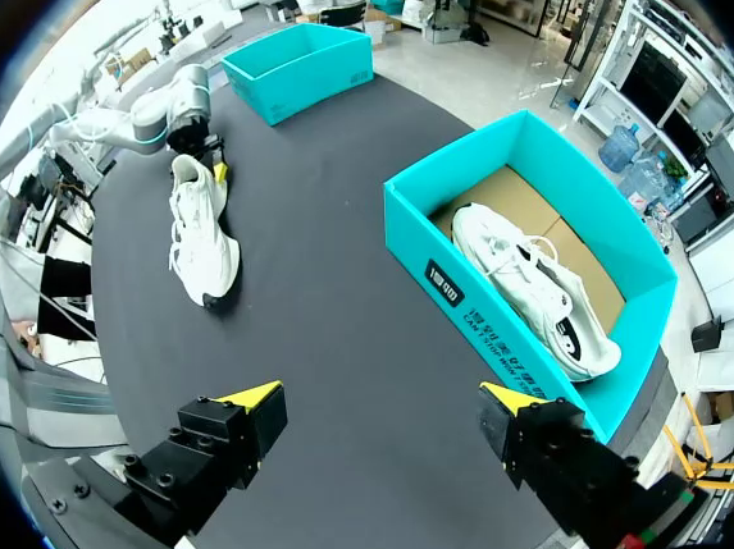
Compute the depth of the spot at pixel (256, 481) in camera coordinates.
Around 28.3 centimetres

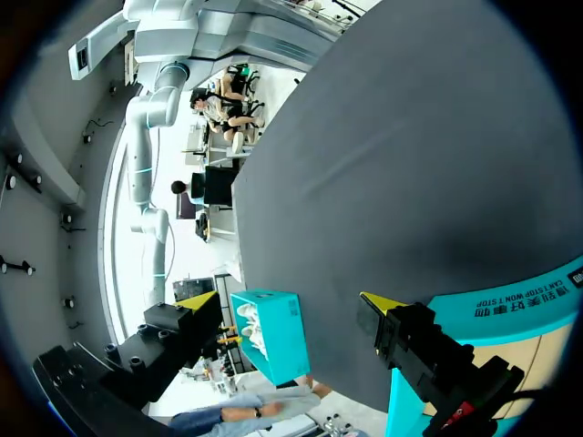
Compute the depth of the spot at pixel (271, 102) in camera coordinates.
Around 247.2 centimetres

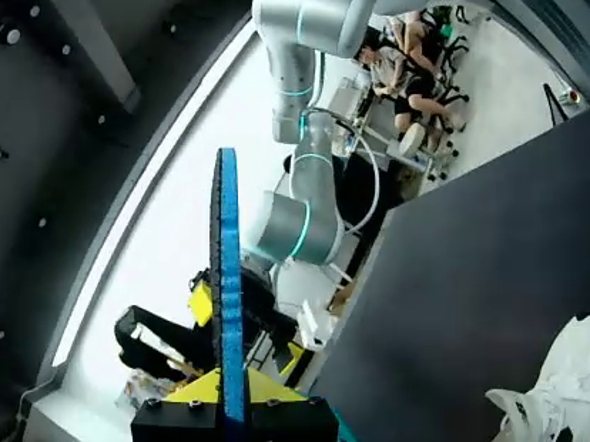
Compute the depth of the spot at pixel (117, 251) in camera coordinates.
Around 297.5 centimetres

